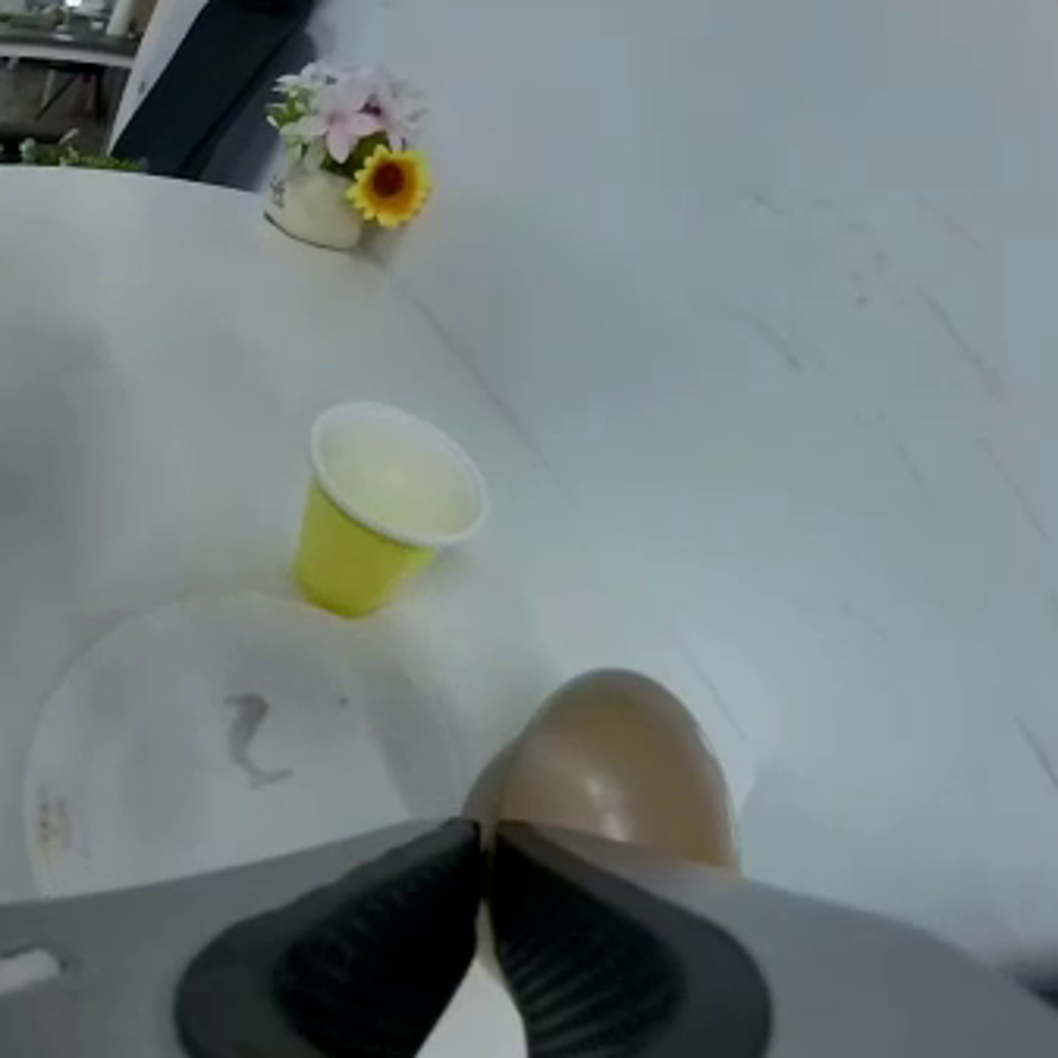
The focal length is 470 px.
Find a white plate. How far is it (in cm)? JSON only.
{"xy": [224, 733], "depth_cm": 15.4}
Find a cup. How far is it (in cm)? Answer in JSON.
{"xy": [400, 491], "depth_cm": 20.0}
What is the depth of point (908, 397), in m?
0.220
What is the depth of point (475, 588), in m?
0.272
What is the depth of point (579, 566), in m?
0.341
